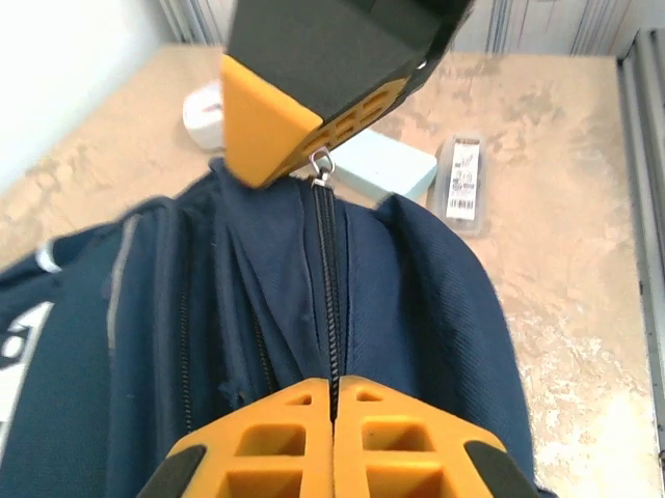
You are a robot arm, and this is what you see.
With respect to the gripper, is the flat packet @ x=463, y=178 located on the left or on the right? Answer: right
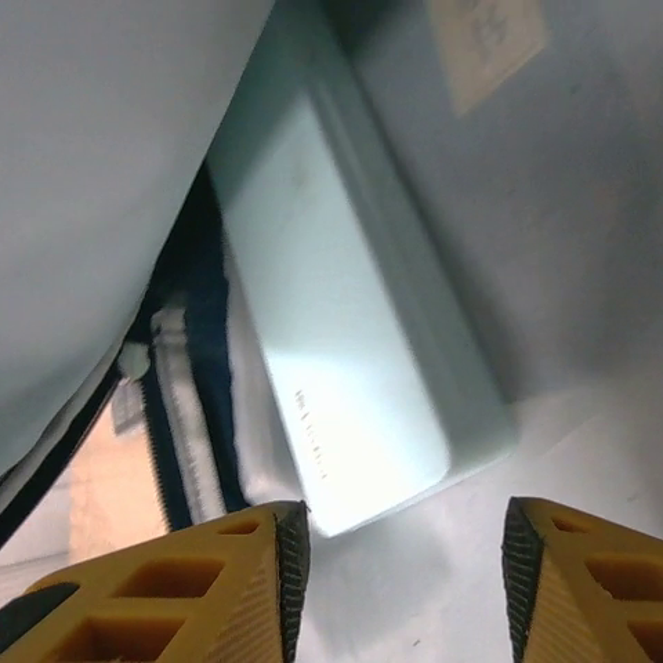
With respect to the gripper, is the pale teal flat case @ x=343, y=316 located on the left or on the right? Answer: left
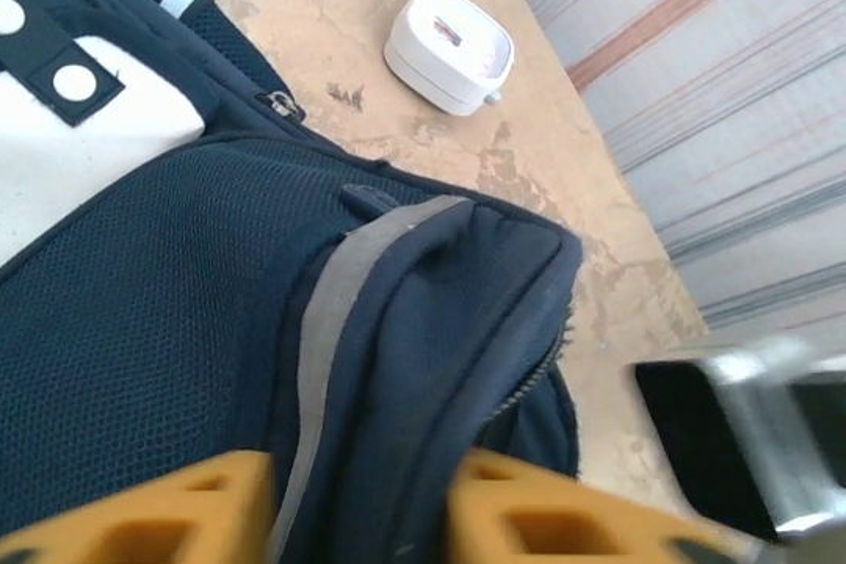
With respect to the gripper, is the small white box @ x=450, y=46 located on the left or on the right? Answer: right
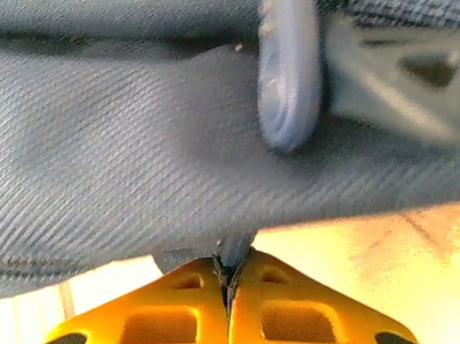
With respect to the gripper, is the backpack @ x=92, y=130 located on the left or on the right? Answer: left
